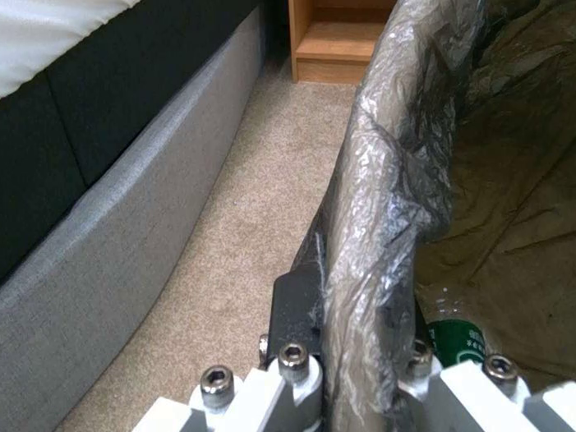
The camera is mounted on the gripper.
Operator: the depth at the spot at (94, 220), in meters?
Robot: 0.488 meters.
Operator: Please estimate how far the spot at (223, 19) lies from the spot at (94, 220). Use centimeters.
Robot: 42.5 centimeters.
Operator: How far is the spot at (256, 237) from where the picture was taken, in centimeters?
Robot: 68.9 centimeters.
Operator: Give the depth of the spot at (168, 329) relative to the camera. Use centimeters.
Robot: 58.3 centimeters.
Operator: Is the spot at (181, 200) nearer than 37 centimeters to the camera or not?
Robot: No.
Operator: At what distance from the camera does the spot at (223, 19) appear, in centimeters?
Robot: 78.2 centimeters.
